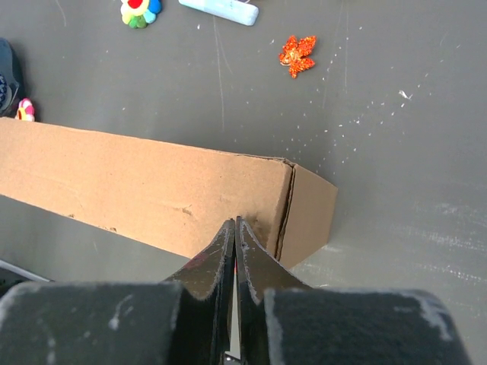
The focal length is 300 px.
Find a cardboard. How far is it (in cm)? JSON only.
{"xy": [164, 195], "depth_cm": 17.0}
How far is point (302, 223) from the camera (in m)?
0.185
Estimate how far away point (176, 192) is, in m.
0.168
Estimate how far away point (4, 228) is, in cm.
53.9
